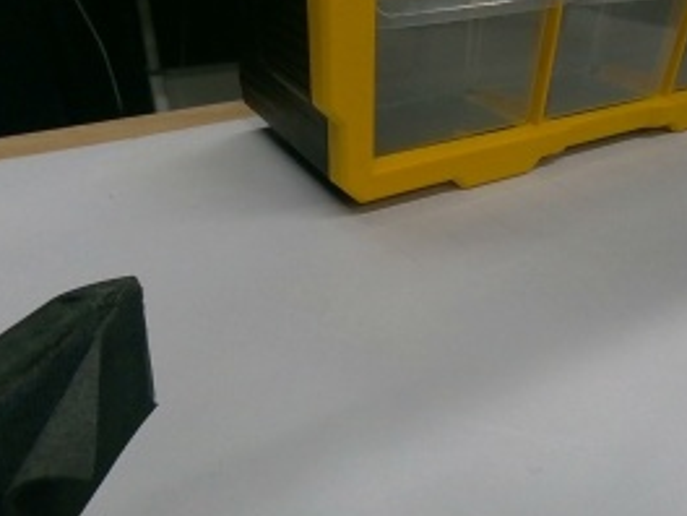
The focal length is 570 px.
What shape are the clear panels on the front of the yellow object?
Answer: The clear panels look roughly rectangular.
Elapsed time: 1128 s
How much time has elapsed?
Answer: The elapsed time is 1128 seconds.
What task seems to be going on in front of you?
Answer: No clear task is visible, as nothing is being held in view, though you may be working near a yellow-framed unit with clear compartments.
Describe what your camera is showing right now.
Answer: A yellow and black unit with clear compartments sits on a white tabletop with a light brown edge, and a dark, angular piece, probably part of your gripper, pokes in at the lower left.
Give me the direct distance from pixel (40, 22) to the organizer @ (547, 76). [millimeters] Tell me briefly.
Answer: I get 1241 millimeters.
